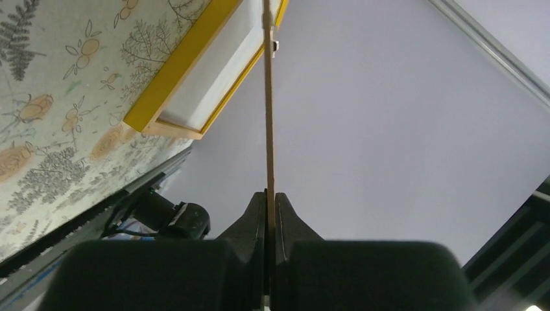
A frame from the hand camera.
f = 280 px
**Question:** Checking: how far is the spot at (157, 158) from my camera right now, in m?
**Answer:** 0.498 m.

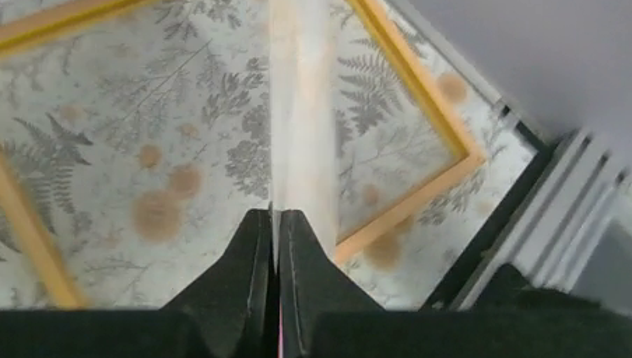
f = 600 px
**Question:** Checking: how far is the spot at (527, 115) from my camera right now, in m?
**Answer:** 0.744 m.

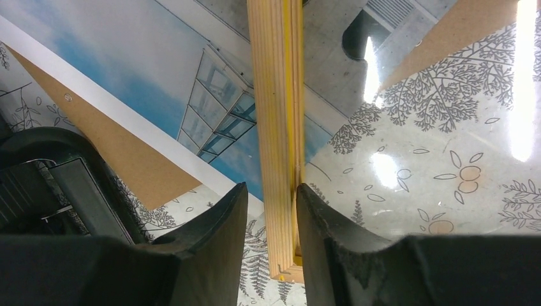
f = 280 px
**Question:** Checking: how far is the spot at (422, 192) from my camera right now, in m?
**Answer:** 0.150 m.

